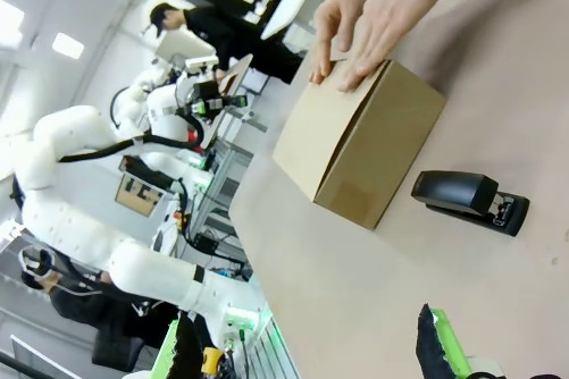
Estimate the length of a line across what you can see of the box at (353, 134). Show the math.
True size ~ 17.9 cm
Endpoints: (315, 201), (395, 62)
Size in the image = sqrt((395 - 315)**2 + (201 - 62)**2) = 160 px
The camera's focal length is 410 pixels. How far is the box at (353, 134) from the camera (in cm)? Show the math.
Depth = focal length * true size / size in the image = 410 * 17.9 / 160 = 45.9 cm
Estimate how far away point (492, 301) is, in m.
0.298
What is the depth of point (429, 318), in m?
0.127
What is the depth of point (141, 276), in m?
0.853
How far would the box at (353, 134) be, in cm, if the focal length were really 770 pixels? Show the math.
Depth = focal length * true size / size in the image = 770 * 17.9 / 160 = 86.1 cm
